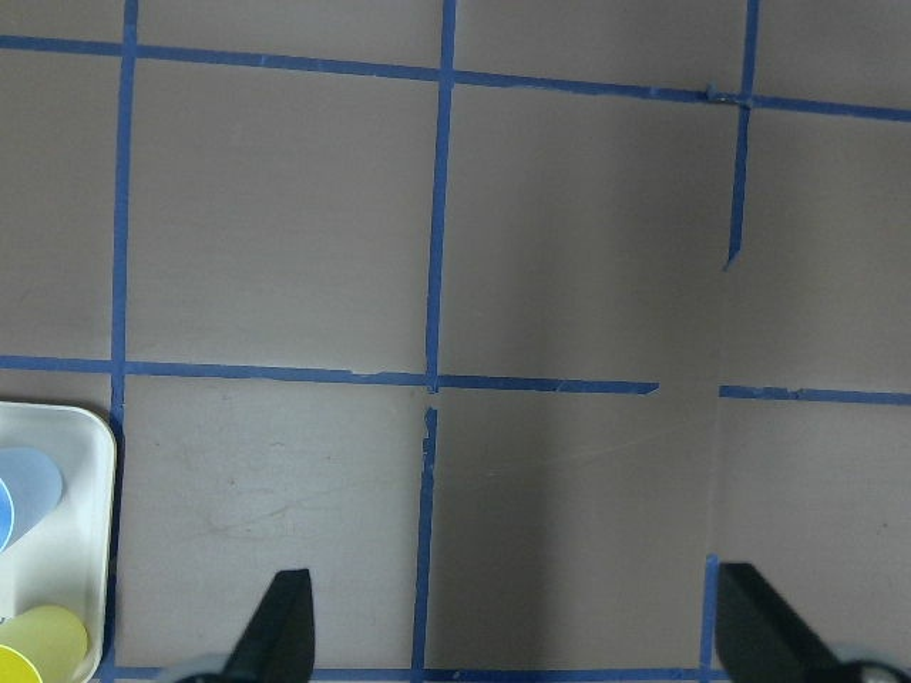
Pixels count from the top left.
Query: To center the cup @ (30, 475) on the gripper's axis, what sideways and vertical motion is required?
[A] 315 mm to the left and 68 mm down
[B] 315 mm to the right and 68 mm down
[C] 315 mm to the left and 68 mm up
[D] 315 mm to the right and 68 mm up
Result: A
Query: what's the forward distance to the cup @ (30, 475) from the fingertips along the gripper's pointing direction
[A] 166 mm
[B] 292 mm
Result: B
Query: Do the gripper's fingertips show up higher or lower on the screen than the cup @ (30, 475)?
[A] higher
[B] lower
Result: B
